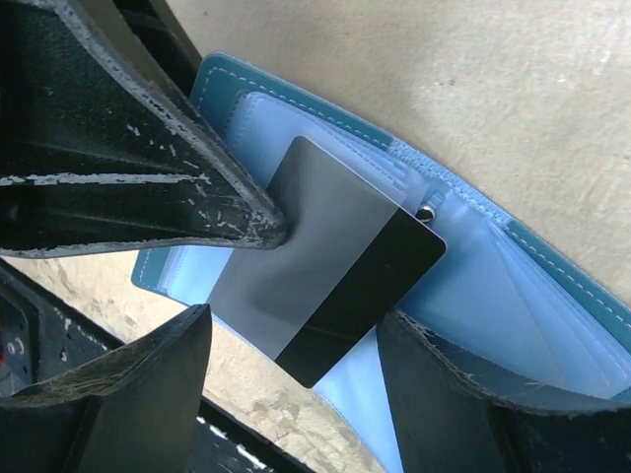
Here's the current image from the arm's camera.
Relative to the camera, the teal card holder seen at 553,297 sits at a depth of 12.1 cm.
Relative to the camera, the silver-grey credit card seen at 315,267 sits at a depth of 13.7 cm.
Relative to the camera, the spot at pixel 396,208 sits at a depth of 12.2 cm.
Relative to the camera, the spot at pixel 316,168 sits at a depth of 12.7 cm.
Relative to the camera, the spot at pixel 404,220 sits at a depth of 12.2 cm.
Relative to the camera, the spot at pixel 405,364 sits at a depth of 10.7 cm.
